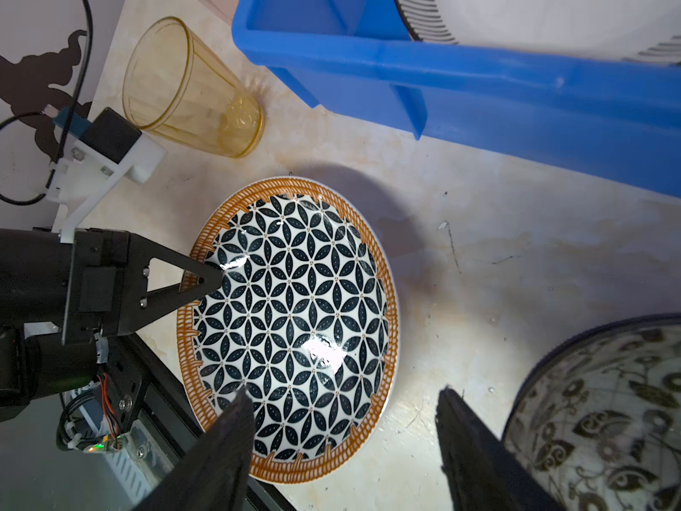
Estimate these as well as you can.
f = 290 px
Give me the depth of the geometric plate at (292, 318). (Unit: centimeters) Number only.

24.4

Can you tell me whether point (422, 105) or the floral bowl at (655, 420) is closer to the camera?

floral bowl at (655, 420)

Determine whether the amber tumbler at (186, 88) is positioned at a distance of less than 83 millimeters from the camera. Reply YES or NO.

NO

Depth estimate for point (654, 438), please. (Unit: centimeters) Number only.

11.5

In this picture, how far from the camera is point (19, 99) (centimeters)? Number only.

43.6

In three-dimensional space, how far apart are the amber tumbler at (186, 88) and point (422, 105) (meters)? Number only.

0.167

